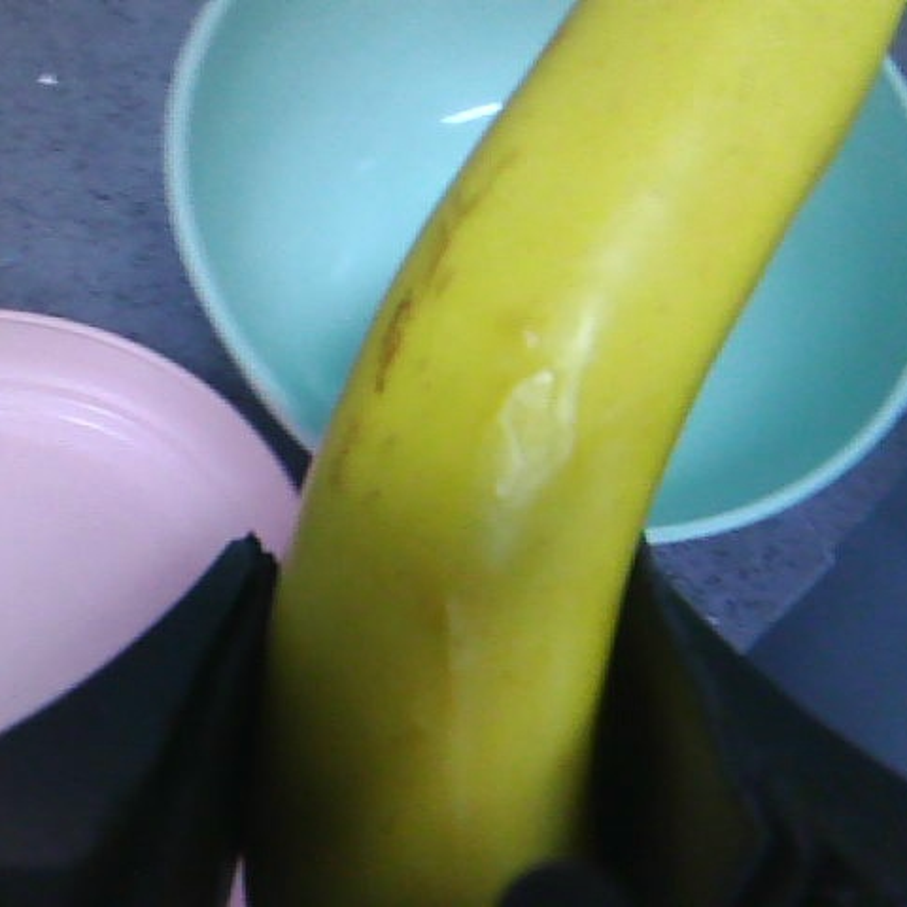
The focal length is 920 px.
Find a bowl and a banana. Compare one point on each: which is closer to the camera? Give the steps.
Bowl: at (324, 121), depth ≈ 28.2 cm
Banana: at (575, 282), depth ≈ 9.4 cm
Depths: 9.4 < 28.2
Answer: banana
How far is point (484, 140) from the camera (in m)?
0.106
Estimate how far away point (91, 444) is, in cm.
26.6
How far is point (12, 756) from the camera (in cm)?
7.2
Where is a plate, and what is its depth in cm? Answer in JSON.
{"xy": [50, 480], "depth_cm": 26.1}
